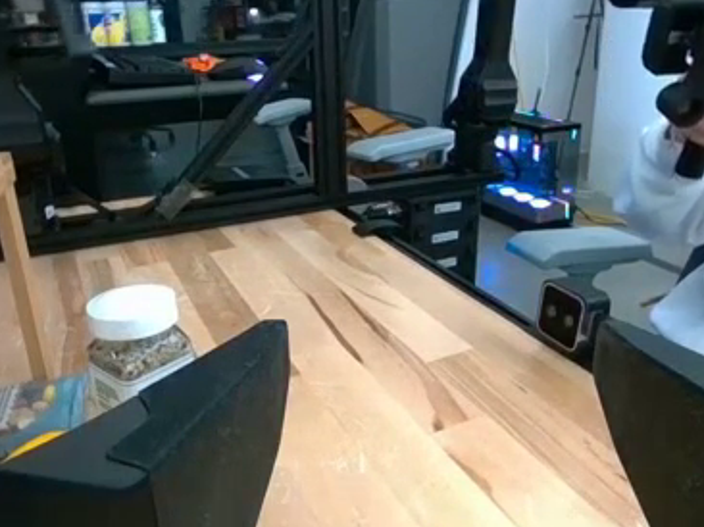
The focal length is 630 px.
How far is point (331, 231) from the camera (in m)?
0.740
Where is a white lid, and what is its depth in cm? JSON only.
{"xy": [131, 312], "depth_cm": 31.7}
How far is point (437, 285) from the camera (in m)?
0.592
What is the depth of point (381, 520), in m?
0.325
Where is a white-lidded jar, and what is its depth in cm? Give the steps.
Pixel: (141, 349)
Endpoints: (89, 356), (180, 327)
Span in pixels = √((180 - 89)² + (356 - 327)²) = 96 px
Real span ≈ 4.7 cm
Distance from the camera = focal length × real span / span in pixels = 630 × 4.7 / 96 = 30.8 cm
